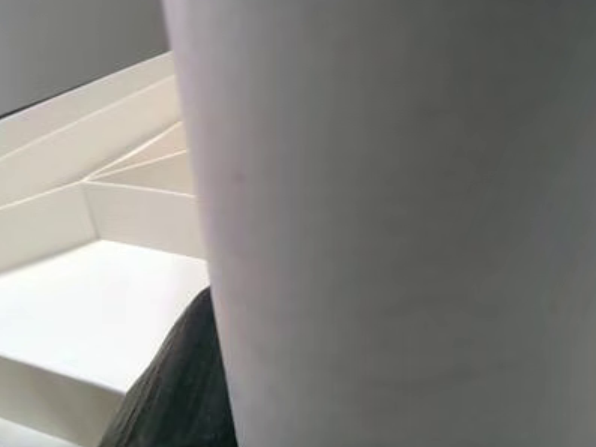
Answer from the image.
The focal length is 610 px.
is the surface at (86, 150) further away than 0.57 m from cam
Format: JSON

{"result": false}

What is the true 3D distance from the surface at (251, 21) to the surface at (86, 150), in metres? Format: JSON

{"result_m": 0.36}

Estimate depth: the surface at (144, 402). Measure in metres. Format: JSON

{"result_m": 0.07}

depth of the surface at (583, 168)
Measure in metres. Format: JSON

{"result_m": 0.05}

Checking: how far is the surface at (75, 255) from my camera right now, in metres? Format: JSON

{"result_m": 0.30}

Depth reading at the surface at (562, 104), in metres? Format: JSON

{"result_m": 0.04}

